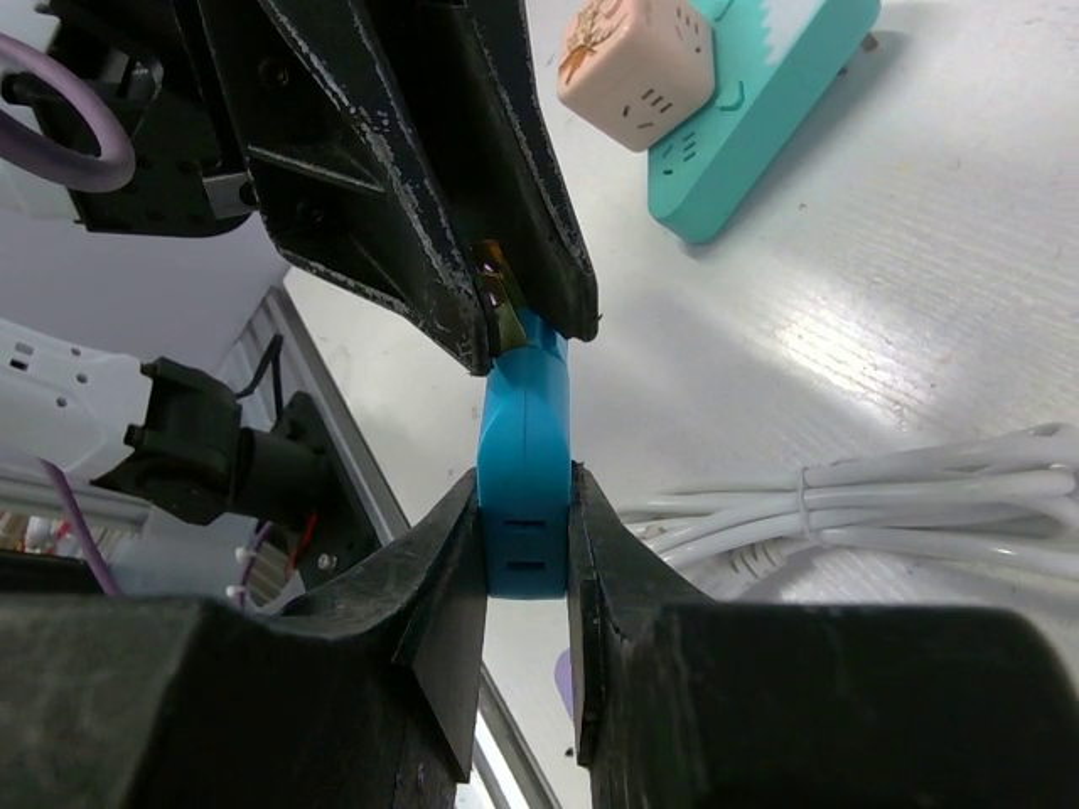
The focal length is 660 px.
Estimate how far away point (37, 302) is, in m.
0.623
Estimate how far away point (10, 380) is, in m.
0.345
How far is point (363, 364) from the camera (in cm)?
54.0
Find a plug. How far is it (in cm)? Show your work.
Pixel: (634, 66)
Edges: (558, 75), (715, 75)
Size in the image = 715 - 558 = 157 px
True size ≈ 7.5 cm
Depth = focal length * true size / size in the image = 660 * 7.5 / 157 = 31.5 cm
